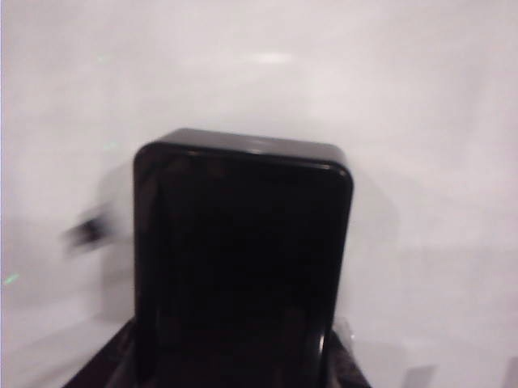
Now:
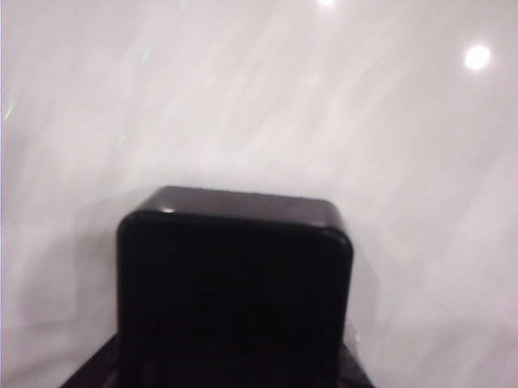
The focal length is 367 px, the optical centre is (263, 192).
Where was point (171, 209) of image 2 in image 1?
moved
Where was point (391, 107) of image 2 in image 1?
out of view
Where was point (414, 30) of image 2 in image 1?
out of view
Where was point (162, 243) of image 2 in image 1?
moved
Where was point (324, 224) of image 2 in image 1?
moved
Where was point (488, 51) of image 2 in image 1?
out of view
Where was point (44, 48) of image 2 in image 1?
out of view
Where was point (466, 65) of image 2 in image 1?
out of view
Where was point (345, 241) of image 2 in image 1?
on the gripper
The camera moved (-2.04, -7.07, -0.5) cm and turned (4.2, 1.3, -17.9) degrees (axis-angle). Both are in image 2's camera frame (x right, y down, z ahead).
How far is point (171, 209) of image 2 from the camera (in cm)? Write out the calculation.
Same point in image 1: it moved, so can't triangulate
Estimated depth ≈ 9.4 cm
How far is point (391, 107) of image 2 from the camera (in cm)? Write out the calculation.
Same point in image 1: out of view, so can't triangulate
Estimated depth ≈ 10.0 cm
